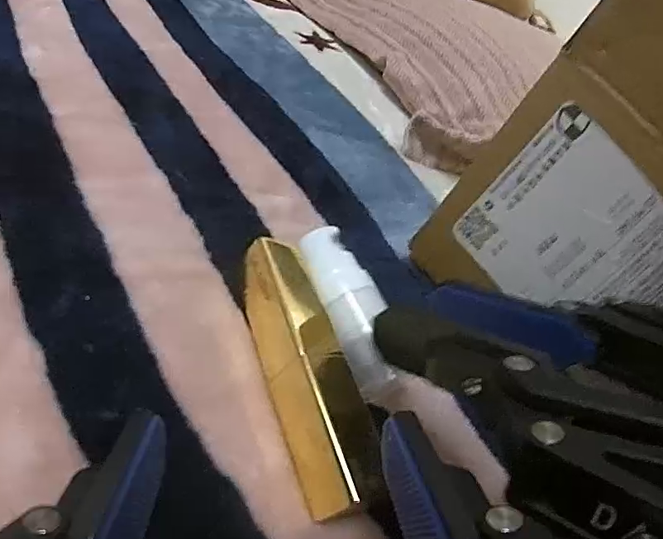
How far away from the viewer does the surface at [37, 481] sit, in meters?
0.090 metres.
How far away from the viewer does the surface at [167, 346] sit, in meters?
0.134 metres.
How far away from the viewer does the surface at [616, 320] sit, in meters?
0.147 metres.
